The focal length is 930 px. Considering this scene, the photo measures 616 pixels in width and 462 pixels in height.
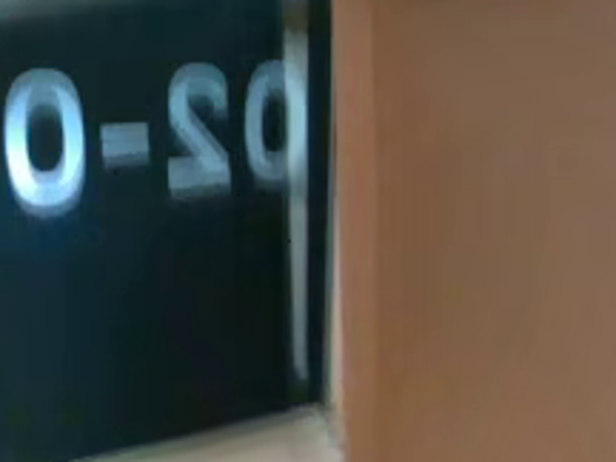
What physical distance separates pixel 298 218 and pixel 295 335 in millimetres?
111

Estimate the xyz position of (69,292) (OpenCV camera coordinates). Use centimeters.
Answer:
(-19.0, 4.9, 72.2)

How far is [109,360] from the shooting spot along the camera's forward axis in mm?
758

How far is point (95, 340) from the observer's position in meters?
0.746

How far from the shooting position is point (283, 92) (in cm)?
81.8

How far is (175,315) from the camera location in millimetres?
792

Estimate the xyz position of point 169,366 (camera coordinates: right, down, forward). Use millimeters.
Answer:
(-121, 118, 798)

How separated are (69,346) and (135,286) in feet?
0.244

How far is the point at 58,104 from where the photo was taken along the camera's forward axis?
2.262ft

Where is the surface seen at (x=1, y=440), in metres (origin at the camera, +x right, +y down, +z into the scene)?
(-0.243, 0.169, 0.706)

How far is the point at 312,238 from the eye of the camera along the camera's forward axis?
86.8 cm

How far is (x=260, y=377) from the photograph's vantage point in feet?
2.841

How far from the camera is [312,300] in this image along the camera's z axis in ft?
2.899

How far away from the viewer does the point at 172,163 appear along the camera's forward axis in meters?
0.762
